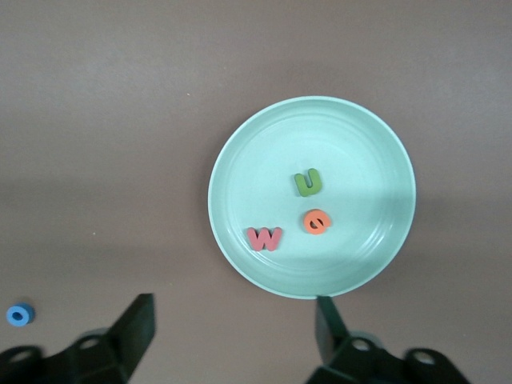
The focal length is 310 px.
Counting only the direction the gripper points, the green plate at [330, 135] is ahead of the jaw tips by 5.9 in.
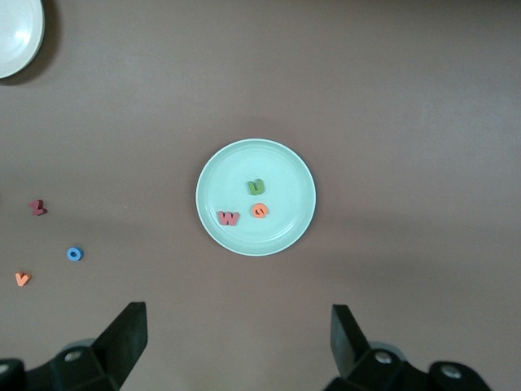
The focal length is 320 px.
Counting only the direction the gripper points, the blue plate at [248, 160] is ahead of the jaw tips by 14.9 in.
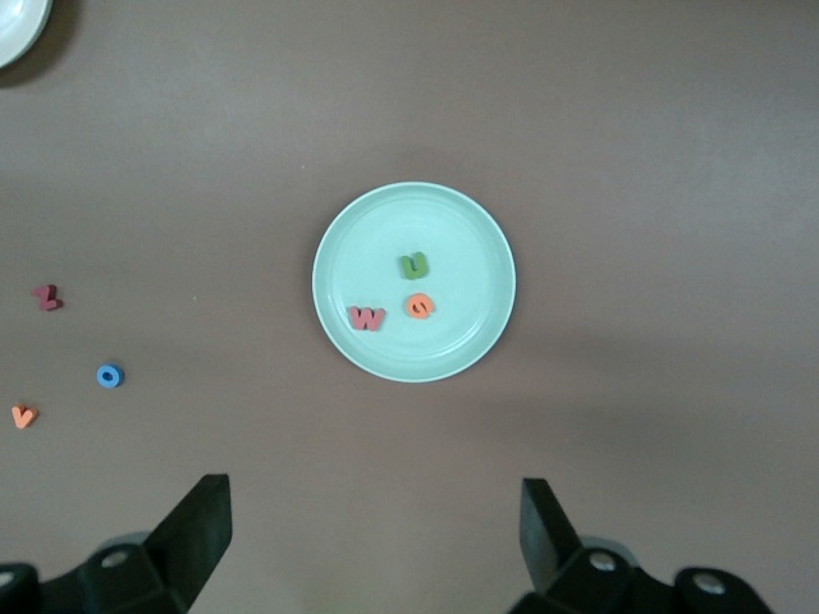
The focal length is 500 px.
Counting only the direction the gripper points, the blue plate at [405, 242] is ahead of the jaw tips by 13.6 in.
